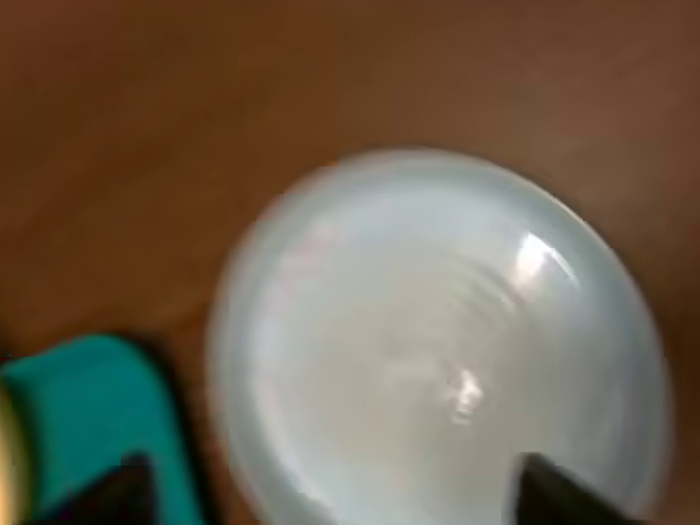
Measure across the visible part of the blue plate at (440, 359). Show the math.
Real span ~ 21.0 cm
Opposite edges: (208, 368), (666, 368)
Apparent span = 666 - 208 = 458 px
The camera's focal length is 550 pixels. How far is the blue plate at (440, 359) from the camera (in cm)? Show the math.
Depth = focal length * real span / apparent span = 550 * 21.0 / 458 = 25.2 cm
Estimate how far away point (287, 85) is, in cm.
27.0
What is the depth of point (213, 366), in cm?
29.2
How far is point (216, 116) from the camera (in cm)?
28.8
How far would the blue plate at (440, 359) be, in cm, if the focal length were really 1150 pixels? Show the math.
Depth = focal length * real span / apparent span = 1150 * 21.0 / 458 = 52.7 cm
